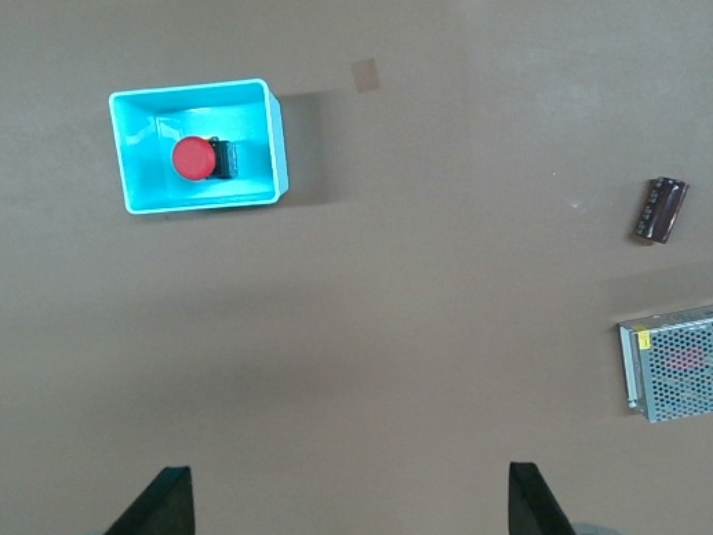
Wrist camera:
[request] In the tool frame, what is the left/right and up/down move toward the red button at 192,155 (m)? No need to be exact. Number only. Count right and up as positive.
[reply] (-0.16, 0.14)
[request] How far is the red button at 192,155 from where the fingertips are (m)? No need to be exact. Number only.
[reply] 0.38
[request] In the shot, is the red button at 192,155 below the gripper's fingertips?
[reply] no
